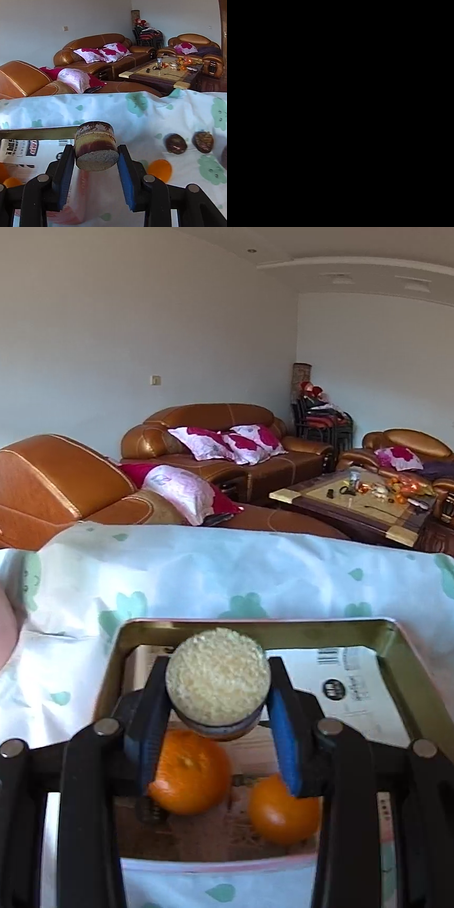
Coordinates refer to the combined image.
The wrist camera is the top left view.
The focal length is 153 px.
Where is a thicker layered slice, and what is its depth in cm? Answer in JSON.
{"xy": [95, 149], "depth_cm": 10.3}
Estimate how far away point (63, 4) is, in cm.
237.9
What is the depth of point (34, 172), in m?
0.227
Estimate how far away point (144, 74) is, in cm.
158.8
